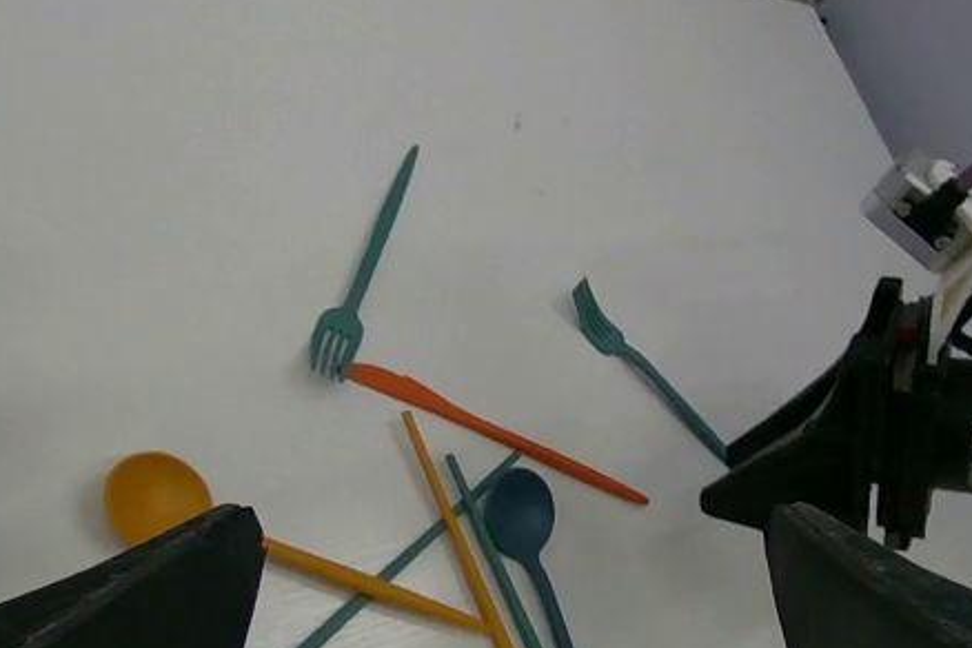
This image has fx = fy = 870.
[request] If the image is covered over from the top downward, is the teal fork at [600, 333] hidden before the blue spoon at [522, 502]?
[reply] Yes.
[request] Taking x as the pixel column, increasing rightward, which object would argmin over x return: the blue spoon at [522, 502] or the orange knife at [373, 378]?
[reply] The orange knife.
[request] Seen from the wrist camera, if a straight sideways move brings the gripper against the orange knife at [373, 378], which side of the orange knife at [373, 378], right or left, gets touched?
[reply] Right.
